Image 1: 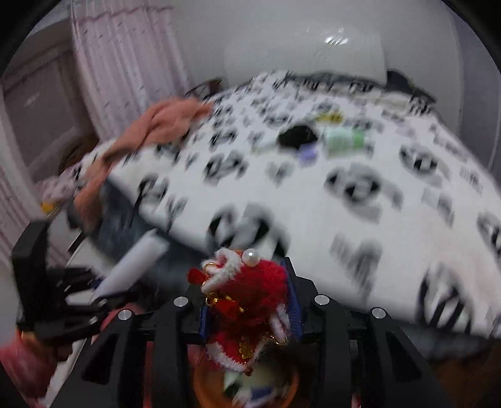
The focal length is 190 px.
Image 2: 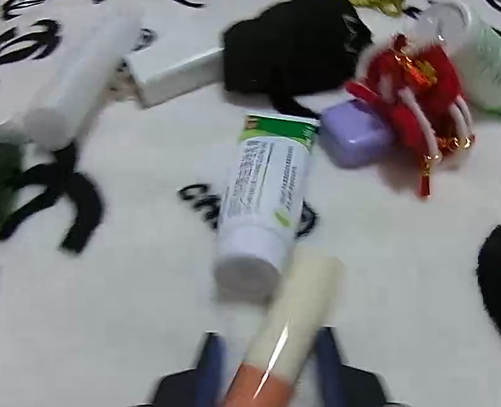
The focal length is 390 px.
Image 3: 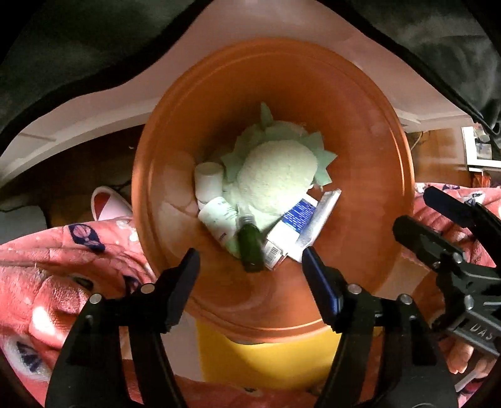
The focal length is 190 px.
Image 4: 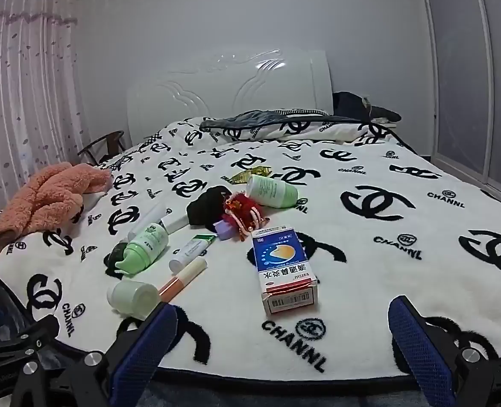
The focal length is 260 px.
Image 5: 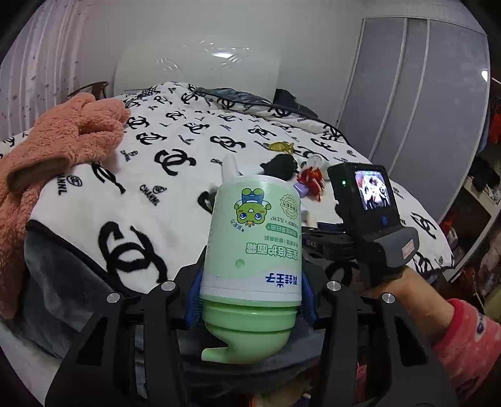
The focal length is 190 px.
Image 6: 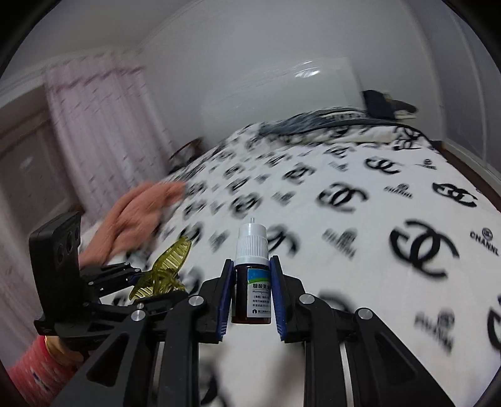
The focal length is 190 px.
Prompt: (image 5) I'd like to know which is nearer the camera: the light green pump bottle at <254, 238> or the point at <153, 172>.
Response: The light green pump bottle at <254, 238>

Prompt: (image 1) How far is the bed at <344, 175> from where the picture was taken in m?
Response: 0.276 m

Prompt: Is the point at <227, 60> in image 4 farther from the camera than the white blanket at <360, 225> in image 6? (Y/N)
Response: Y

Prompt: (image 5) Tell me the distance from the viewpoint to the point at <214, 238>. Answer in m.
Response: 0.083 m

